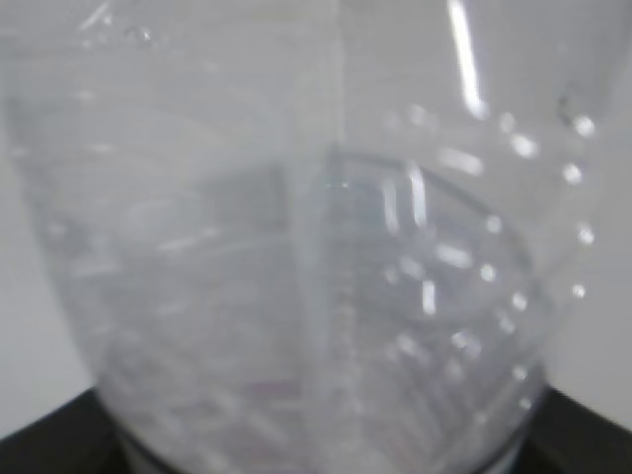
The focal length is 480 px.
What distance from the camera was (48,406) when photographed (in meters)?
0.342

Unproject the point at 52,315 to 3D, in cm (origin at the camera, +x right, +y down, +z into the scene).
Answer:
(-19.2, 7.0, 35.4)

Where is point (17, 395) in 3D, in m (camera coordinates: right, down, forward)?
(-0.193, 0.113, 0.313)

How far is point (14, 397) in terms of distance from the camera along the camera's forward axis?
31.0cm

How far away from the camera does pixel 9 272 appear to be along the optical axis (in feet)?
1.024

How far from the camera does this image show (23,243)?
1.079 feet

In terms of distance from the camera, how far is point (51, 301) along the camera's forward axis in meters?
0.355

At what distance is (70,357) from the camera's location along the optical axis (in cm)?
37.3

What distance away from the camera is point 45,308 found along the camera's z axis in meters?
0.347

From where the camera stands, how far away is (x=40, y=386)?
1.105ft

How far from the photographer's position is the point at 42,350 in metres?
0.342
